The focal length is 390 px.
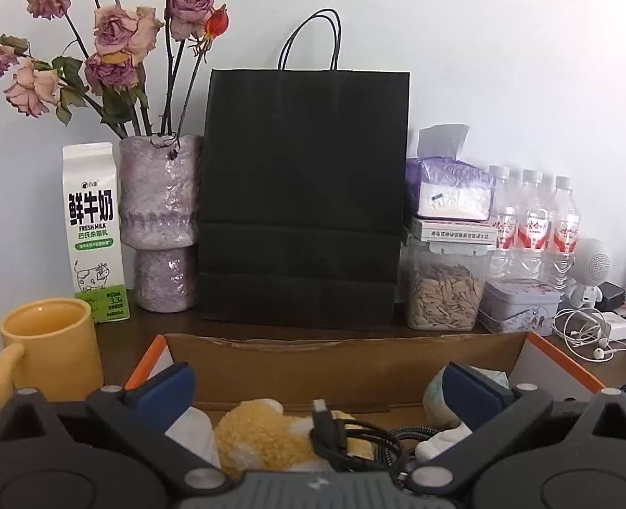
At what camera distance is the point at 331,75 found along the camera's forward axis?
0.442 m

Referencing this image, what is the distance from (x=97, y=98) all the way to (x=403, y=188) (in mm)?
452

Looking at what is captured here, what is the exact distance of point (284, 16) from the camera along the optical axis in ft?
1.670

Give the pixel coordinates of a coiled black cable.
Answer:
[354, 437]

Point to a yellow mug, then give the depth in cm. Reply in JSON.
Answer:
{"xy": [49, 354], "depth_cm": 25.7}

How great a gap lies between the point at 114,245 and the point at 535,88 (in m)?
0.668

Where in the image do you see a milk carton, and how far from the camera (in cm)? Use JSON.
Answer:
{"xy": [94, 234], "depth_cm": 43.0}

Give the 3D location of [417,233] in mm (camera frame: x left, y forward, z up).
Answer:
(-119, 435, 24)

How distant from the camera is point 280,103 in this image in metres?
0.451

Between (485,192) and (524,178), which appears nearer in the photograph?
(485,192)

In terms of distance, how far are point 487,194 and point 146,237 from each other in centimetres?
43.1

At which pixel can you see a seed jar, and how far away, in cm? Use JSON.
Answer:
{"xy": [445, 287], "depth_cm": 47.1}

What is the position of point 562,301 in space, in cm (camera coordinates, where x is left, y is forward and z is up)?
(-41.8, 55.2, -7.5)

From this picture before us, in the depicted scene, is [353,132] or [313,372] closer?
[313,372]

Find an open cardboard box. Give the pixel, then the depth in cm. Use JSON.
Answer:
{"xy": [348, 365], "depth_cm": 30.5}

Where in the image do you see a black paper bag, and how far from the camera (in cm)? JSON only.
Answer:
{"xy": [302, 198], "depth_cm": 46.7}

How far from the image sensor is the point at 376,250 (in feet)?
1.537

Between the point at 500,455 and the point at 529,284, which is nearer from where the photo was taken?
the point at 500,455

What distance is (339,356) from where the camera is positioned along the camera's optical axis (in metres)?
0.303

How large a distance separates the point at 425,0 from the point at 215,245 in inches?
19.20

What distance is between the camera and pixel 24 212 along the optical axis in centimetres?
59.3

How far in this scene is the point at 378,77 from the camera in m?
0.426

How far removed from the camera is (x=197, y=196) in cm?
49.1
